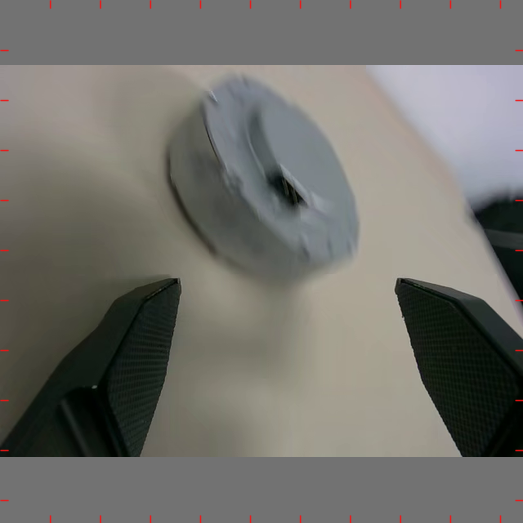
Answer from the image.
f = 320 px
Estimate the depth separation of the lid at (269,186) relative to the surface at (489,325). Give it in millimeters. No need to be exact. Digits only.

41

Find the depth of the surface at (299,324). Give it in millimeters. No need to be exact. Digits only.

145

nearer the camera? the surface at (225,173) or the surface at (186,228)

surface at (225,173)

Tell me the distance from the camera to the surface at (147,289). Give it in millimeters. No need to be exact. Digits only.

82

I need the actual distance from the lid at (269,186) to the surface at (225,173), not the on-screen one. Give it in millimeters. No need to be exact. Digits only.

18

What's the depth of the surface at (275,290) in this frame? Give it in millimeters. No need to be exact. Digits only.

142

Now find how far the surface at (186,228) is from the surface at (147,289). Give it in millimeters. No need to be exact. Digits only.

41

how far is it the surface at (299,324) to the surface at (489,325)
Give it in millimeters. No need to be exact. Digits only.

86

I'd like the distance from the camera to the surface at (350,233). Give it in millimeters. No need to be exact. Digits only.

139

